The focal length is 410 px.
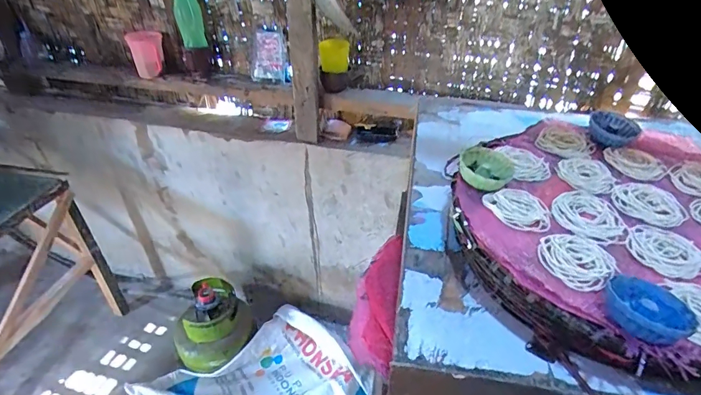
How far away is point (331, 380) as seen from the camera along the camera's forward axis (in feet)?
4.203

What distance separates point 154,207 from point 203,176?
29.9 cm

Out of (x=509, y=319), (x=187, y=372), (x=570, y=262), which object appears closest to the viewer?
(x=570, y=262)

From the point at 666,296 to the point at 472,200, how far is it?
18.0 centimetres

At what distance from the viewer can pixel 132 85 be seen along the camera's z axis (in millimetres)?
1203

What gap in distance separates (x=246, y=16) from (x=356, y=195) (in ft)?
1.810

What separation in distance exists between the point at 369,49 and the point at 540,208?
752 millimetres

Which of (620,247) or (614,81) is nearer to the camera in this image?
(620,247)

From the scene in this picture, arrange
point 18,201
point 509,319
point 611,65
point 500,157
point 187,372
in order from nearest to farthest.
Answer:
1. point 509,319
2. point 500,157
3. point 611,65
4. point 18,201
5. point 187,372

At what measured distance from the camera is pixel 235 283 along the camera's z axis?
61.75 inches

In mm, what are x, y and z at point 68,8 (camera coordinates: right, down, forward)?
(-822, -551, 1184)

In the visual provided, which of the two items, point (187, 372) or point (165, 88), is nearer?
point (165, 88)

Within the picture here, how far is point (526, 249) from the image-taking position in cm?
37.9

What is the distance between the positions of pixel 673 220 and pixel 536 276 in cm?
19.8

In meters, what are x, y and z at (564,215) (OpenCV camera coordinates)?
(0.225, 0.019, 0.427)

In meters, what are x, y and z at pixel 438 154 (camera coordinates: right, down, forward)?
(0.140, -0.068, 0.646)

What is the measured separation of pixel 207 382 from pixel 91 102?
3.343 ft

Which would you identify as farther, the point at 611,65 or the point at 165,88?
the point at 165,88

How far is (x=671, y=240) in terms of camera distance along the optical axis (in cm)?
39.9

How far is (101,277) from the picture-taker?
152.0 centimetres

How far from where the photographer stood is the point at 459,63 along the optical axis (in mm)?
1027

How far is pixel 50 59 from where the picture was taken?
1.280m

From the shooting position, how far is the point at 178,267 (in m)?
1.592
